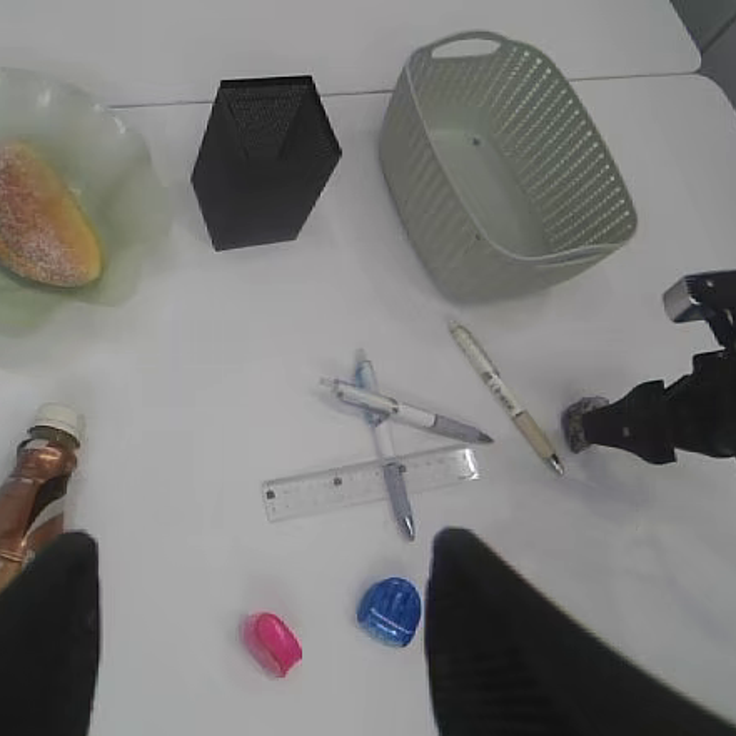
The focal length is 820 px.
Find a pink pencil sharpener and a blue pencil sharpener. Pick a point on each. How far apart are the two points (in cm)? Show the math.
Pink pencil sharpener: at (269, 638), depth: about 49.7 cm
Blue pencil sharpener: at (391, 608), depth: about 54.3 cm
Offset in the image plane: about 8.1 cm
Depth offset = 54.3 - 49.7 = 4.6 cm
Straight-line distance = sqrt(offset in the image plane^2 + depth offset^2) = sqrt(8.1^2 + 4.6^2) = 9.3 cm
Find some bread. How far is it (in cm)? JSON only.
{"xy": [35, 229], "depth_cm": 54.2}
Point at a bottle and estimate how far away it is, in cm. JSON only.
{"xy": [20, 521], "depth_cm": 46.8}
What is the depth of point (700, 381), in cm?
51.0
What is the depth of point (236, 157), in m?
0.56
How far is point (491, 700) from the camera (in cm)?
9.3
